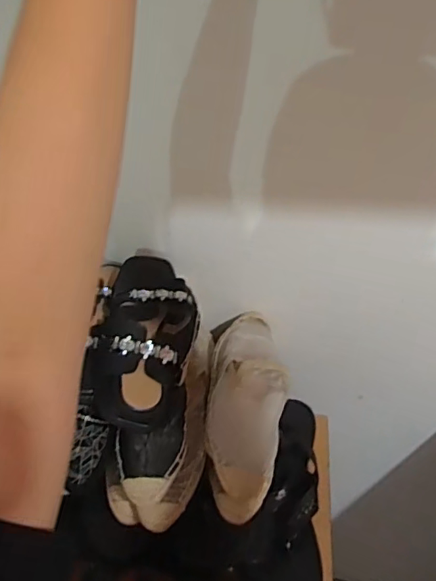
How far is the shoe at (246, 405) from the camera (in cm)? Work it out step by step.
Opposite edges: (252, 311), (235, 524)
Physical span across the view ≈ 28.4 cm
Span in pixels = sqrt((252 - 235)^2 + (524 - 311)^2) = 214 px
Focal length ≈ 530 px
Distance from the camera = focal length * physical span / span in pixels = 530 * 28.4 / 214 = 70.3 cm
